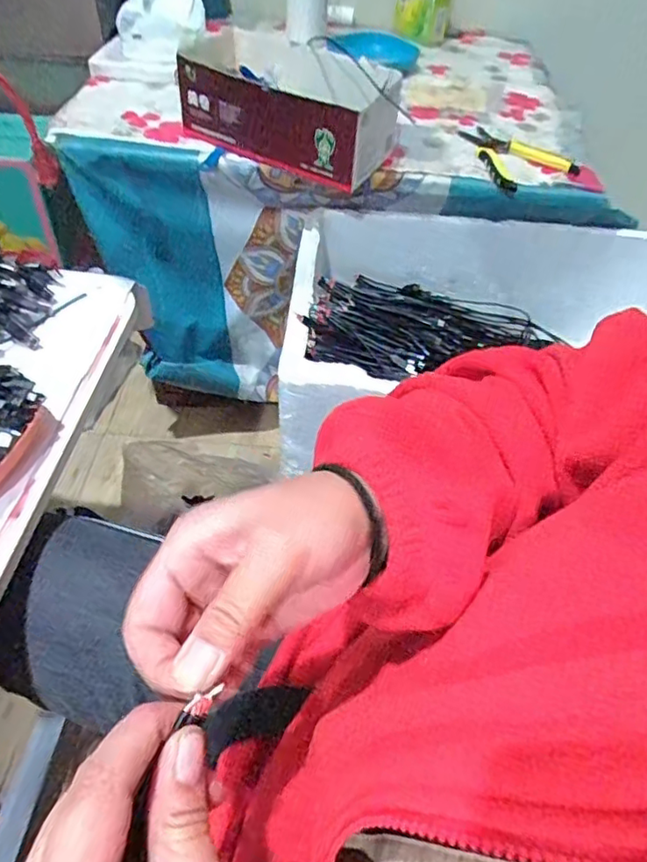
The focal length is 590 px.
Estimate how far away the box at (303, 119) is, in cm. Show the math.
Edges: (176, 64), (394, 138)
Actual size ≈ 28.5 cm
Size in the image = √((394 − 176)² + (138 − 64)²) = 230 px
Depth = focal length × actual size / size in the image = 590 × 28.5 / 230 = 73.1 cm
